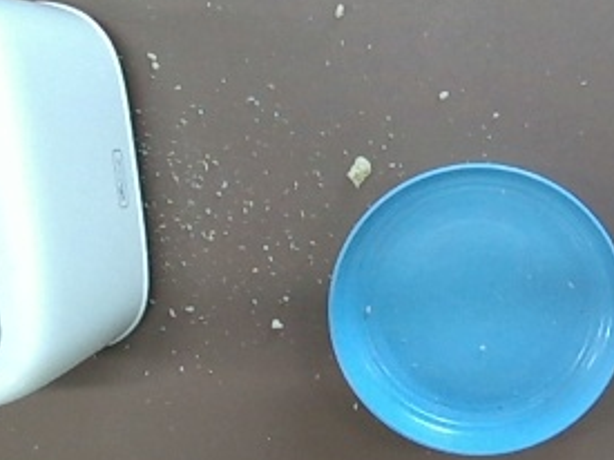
Set the gripper width for the blue plate near (476, 284): how wide is it?
0.196 m
What's the depth of the blue plate near (476, 284) in this frame?
0.587 m
